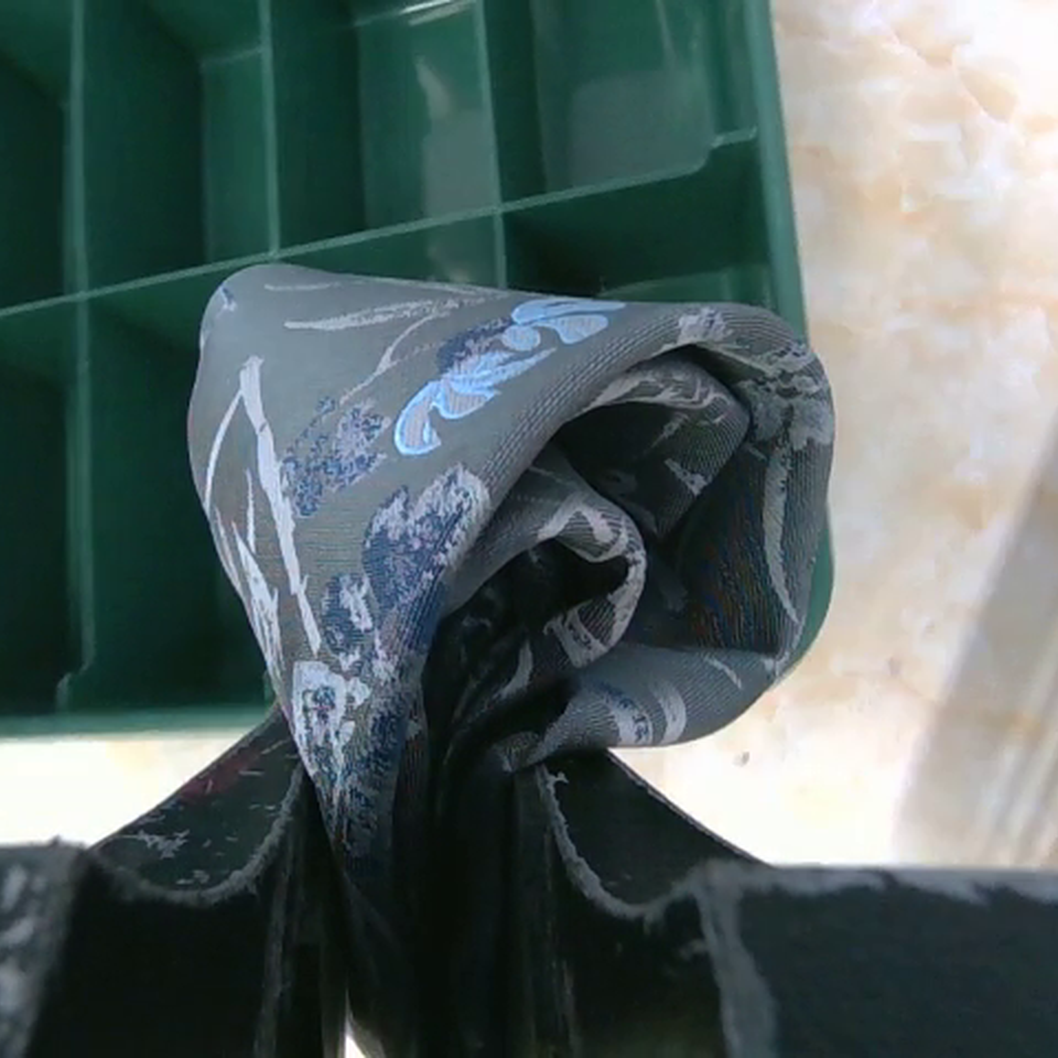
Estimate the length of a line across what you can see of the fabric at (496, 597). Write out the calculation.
Physical span ≈ 7.1 cm
Edge pixels: (461, 991), (523, 295)
Apparent span = sqrt((523 - 461)^2 + (991 - 295)^2) = 699 px
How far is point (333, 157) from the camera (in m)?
0.293
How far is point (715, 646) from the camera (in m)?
0.116
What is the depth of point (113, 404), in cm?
27.5
